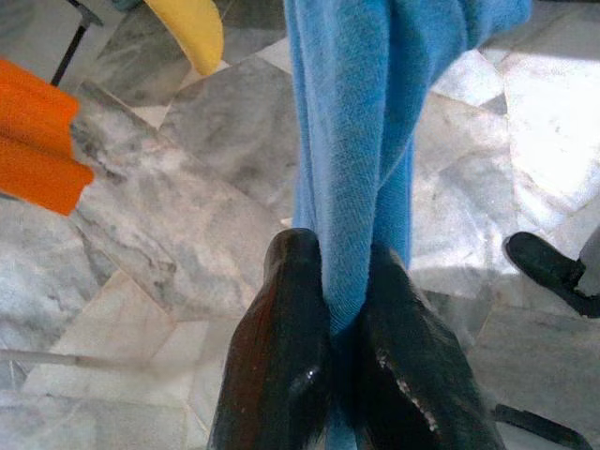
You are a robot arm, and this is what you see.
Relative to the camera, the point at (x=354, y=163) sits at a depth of 6.0 centimetres.
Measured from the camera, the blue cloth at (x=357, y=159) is 6.0 centimetres away.
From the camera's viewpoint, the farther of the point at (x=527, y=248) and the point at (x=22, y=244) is the point at (x=22, y=244).
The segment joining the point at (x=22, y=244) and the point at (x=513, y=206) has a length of 108.7 centimetres.
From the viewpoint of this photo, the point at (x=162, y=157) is 88.5 centimetres away.
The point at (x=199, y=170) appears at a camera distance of 85.7 centimetres.
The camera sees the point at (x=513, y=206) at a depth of 71.7 centimetres.
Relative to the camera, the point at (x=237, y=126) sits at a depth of 86.9 centimetres.
